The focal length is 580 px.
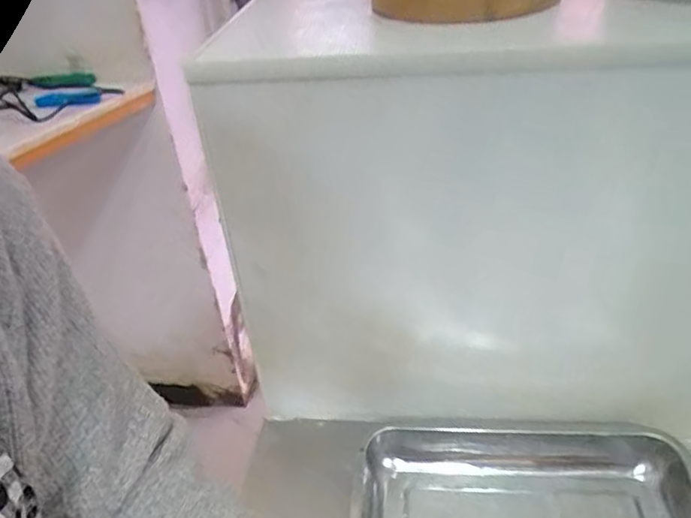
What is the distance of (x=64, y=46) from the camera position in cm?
104.3

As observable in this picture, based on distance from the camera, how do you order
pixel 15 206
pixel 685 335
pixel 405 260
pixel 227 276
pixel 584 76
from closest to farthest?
pixel 15 206, pixel 584 76, pixel 405 260, pixel 685 335, pixel 227 276

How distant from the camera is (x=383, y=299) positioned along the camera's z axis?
600 mm

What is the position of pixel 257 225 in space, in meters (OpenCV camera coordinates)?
(-0.087, -0.033, 0.566)

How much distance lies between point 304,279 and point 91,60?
73.0 centimetres

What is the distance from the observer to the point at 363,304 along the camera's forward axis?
606 millimetres

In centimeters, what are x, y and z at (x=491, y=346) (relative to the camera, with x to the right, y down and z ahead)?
(16.2, 9.7, 63.7)

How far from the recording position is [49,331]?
0.26 meters

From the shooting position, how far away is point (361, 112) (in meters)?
0.45

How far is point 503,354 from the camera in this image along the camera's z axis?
2.106 ft

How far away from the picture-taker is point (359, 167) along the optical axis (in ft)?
1.62

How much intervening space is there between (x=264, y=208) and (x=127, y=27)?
0.66 metres

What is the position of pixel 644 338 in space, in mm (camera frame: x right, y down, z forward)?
(322, 85, 620)

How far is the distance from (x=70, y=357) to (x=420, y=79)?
29.4cm

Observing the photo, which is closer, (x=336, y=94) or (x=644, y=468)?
(x=336, y=94)

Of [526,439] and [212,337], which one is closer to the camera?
[526,439]

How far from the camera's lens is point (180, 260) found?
138.1 centimetres

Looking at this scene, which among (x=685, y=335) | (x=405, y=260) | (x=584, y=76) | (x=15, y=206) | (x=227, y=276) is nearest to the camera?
(x=15, y=206)

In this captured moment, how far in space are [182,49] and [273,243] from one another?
27.04 inches

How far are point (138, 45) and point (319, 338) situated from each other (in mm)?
688

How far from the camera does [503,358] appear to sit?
0.64 metres

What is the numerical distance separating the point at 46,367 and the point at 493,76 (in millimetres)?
338

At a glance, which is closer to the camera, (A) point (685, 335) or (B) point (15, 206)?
(B) point (15, 206)
